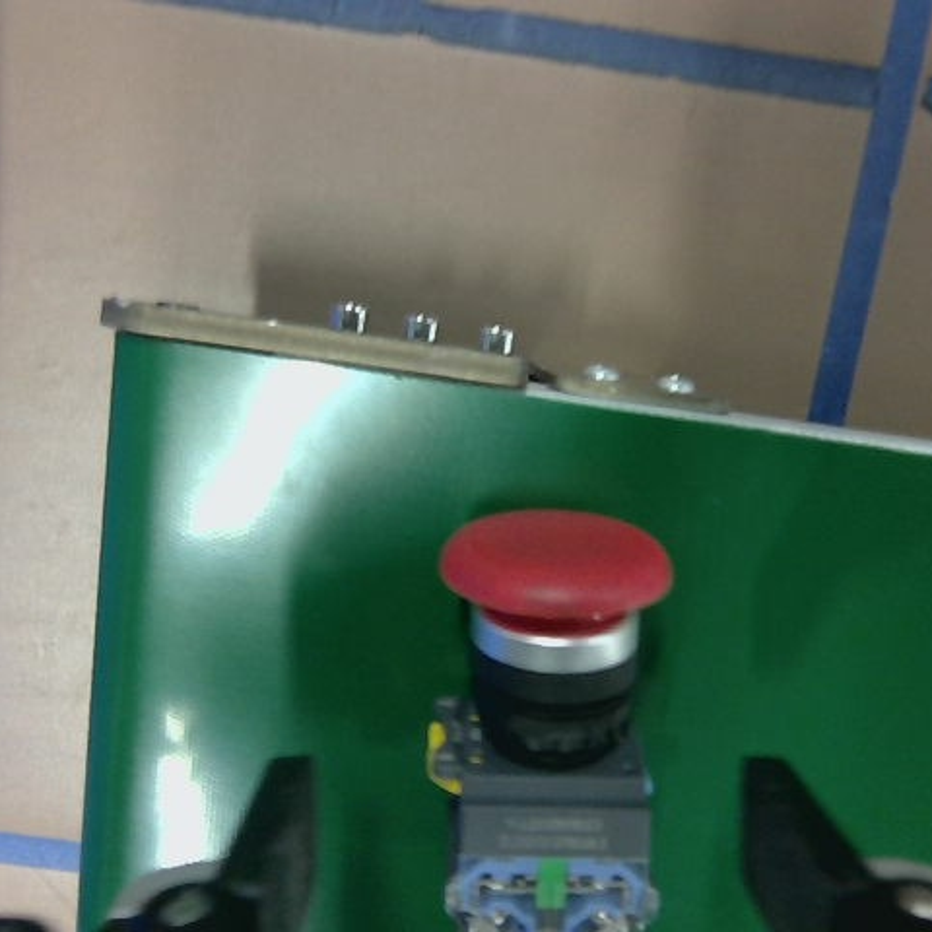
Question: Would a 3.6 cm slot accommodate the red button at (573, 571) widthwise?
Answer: Yes

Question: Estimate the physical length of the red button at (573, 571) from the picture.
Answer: It's about 4.3 cm long.

